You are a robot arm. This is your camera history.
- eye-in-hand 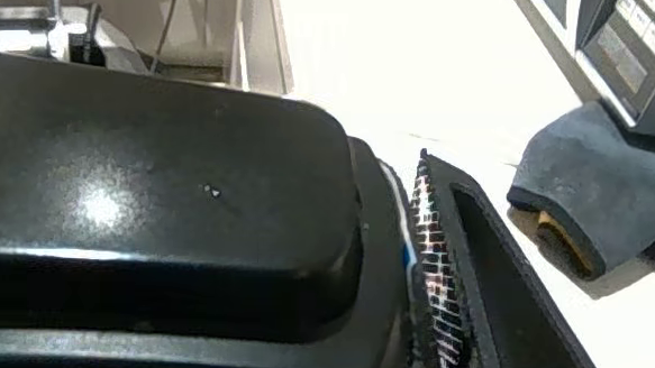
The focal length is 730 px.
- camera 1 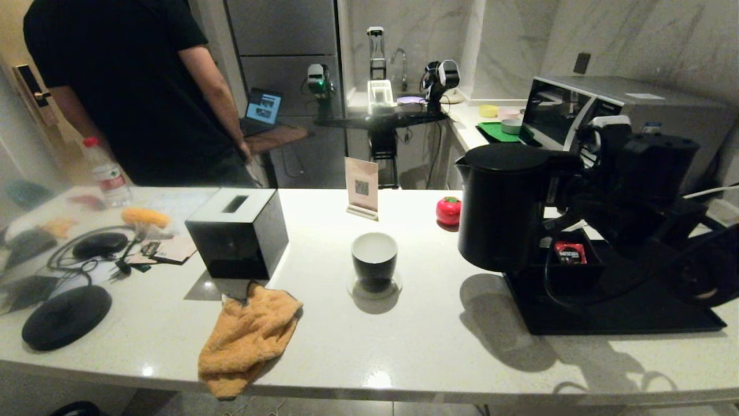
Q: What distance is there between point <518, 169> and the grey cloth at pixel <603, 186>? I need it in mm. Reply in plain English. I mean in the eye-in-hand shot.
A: Around 52 millimeters, point to point.
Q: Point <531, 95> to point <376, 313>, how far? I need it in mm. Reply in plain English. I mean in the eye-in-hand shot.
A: Roughly 557 millimeters.
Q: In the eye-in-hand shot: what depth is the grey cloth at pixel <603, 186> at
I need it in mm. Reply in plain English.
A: Depth: 465 millimeters.
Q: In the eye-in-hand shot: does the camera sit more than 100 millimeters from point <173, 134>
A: No
